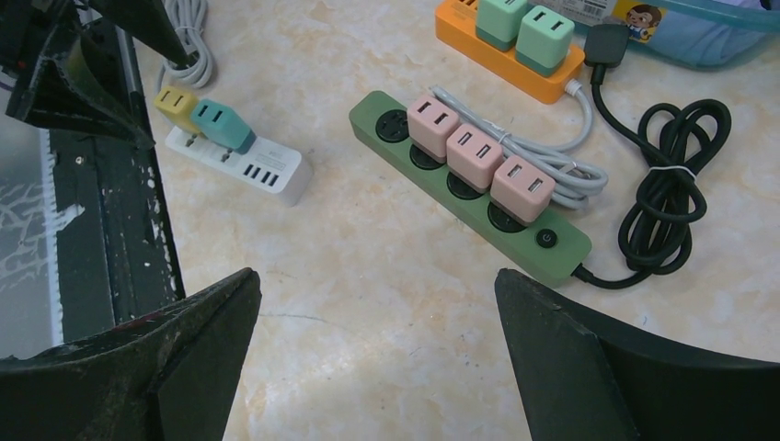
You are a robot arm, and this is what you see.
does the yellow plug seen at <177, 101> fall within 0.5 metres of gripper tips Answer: Yes
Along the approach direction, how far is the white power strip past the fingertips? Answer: 0.205 metres
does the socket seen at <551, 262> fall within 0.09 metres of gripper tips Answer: No
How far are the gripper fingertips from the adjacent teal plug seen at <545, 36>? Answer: 0.286 metres
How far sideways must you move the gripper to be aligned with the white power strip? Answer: Left by 0.109 metres
